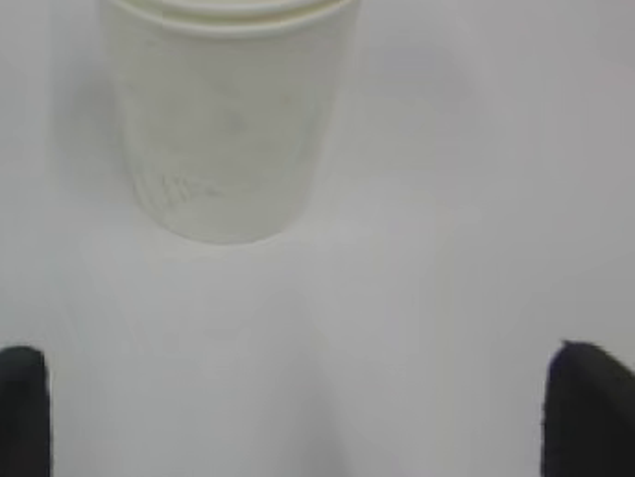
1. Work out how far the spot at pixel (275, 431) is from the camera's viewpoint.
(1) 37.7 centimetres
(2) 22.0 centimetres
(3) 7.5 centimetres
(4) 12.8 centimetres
(2)
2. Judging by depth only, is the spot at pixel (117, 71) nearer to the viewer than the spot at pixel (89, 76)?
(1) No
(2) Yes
(2)
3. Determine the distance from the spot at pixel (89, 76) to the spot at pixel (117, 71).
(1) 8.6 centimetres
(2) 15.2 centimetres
(1)
